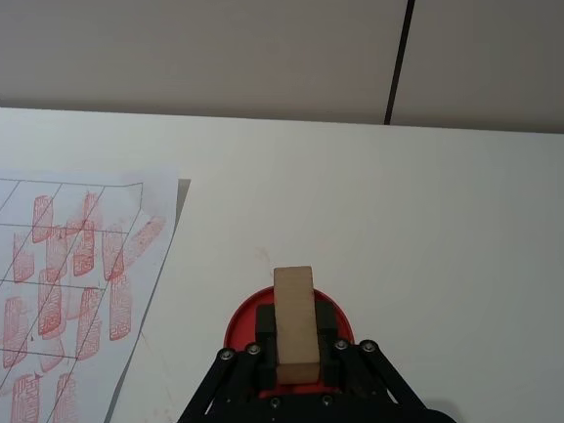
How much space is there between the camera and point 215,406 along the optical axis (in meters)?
0.122

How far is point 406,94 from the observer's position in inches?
10.54

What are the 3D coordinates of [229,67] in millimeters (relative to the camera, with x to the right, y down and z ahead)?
(-37, -102, 274)

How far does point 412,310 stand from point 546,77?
0.173 m

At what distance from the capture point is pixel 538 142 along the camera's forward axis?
0.258m

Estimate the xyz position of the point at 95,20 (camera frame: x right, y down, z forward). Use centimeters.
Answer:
(-12.7, -13.1, 26.2)

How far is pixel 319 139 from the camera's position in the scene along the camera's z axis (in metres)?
0.275

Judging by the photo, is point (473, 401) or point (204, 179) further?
point (204, 179)

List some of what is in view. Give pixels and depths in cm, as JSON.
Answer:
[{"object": "stamp", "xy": [294, 322], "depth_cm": 15.9}]

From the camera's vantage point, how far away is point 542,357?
0.634ft

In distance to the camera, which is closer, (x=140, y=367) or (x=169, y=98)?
(x=140, y=367)

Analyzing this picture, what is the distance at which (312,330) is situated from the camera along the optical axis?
15.7 cm

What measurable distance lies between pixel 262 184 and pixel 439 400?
16.0 cm

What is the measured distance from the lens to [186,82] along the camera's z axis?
0.950ft

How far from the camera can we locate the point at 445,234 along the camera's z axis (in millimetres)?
230

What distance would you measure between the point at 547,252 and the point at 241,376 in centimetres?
19.2

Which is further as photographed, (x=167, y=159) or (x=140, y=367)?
(x=167, y=159)

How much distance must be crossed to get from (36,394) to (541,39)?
345mm
